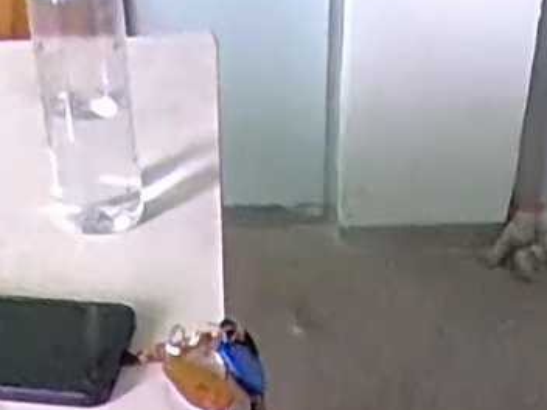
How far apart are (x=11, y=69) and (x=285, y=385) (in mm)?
1108

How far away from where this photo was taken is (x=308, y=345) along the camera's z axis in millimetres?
1754

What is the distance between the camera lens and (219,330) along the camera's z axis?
0.553m

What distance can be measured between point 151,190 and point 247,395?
0.193 meters

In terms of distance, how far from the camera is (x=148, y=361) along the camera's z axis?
1.793 feet

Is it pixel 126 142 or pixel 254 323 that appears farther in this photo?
pixel 254 323

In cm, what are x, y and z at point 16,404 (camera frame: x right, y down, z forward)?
(-13.4, 10.4, 52.4)

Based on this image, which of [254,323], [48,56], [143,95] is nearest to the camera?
[48,56]

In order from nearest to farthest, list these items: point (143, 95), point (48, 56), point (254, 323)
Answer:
point (48, 56) → point (143, 95) → point (254, 323)

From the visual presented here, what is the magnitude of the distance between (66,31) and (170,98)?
17.4cm

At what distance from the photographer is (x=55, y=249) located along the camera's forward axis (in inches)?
25.32

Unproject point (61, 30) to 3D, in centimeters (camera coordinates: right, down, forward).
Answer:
(-12.6, -10.4, 60.6)

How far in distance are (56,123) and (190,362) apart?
0.188 meters

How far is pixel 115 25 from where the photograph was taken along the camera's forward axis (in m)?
0.625

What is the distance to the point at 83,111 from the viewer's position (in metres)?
0.628

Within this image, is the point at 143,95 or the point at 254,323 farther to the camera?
the point at 254,323

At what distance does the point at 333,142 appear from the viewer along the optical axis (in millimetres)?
2663

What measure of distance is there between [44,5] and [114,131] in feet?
0.286

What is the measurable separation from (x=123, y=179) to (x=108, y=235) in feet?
0.128

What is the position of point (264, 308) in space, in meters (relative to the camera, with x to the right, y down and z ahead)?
(-0.015, 0.175, 1.697)

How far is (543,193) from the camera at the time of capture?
68.43 inches

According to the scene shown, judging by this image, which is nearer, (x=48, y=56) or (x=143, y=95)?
(x=48, y=56)

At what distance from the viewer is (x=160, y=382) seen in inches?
20.97
